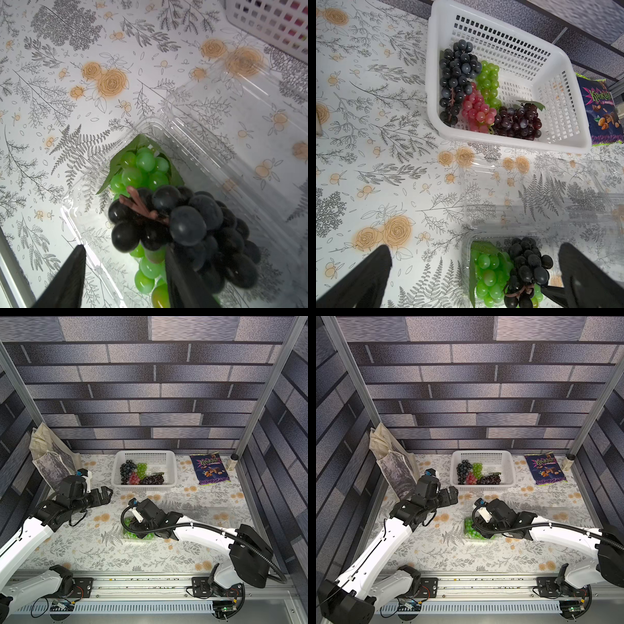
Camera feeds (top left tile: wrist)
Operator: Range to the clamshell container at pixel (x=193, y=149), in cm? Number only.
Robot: 21.8
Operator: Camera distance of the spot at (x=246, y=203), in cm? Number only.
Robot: 20.2
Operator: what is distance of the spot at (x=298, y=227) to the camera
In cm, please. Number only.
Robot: 19.6
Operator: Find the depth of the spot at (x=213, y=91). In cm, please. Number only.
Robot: 23.4
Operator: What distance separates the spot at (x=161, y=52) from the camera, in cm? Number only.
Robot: 25.2
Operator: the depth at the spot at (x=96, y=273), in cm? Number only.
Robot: 19.0
